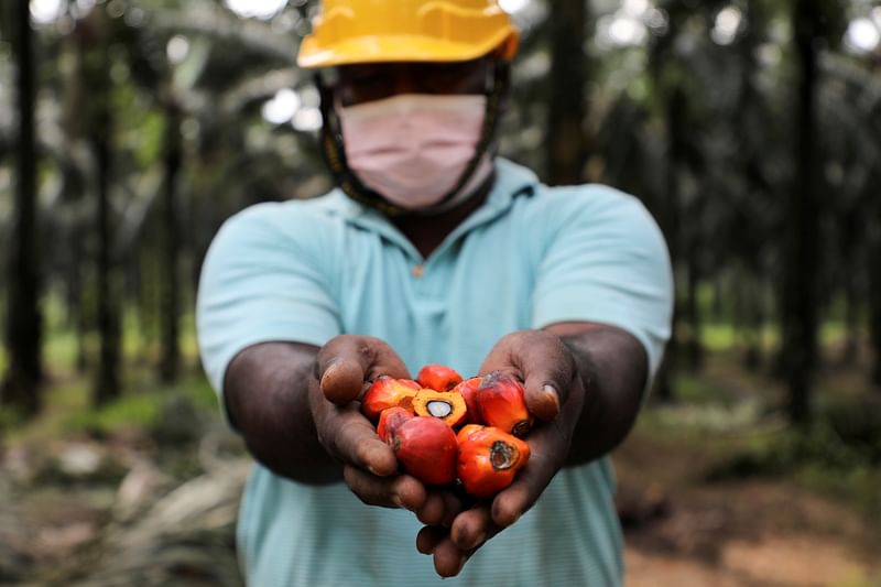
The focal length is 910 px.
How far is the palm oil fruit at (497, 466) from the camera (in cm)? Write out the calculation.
Edge pixels: (489, 426), (489, 498)
True size ≈ 9.2 cm
Size in pixels = 498 − 426 = 72 px
Distance from the camera = focal length × true size / size in pixels = 910 × 9.2 / 72 = 116.3 cm
